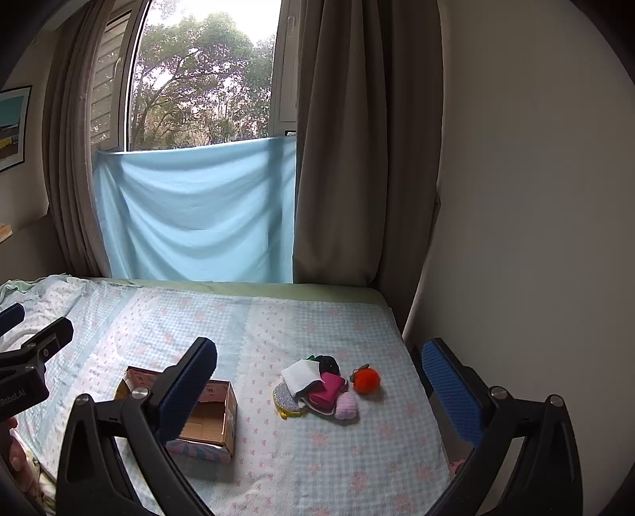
Along the viewing direction, how far away is the orange pompom in millimetres? Not visible? Then just say "not visible". -> 578 mm
Camera-to-white cloth seen at column 301, row 375 range in millimetres? Not visible? Then just say "not visible". -> 596 mm
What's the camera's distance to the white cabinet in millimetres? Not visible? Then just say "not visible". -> not visible
Find the empty cardboard box. Give the pixel, then the depth in millimetres. Not visible? Then just say "not visible". -> column 210, row 421, 477 mm
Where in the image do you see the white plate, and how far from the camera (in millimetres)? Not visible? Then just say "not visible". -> not visible
